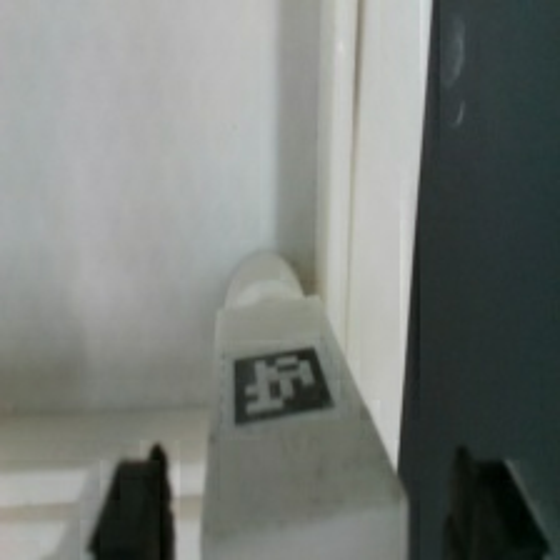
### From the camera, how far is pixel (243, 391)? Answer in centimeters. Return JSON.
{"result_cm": 8.6}

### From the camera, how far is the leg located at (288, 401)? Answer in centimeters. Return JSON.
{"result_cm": 8.1}

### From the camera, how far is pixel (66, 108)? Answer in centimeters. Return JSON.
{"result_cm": 13.7}

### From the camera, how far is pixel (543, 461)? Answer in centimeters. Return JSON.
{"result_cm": 18.0}

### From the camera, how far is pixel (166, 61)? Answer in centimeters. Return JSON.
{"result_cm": 13.8}

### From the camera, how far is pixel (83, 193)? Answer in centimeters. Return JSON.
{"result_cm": 14.2}

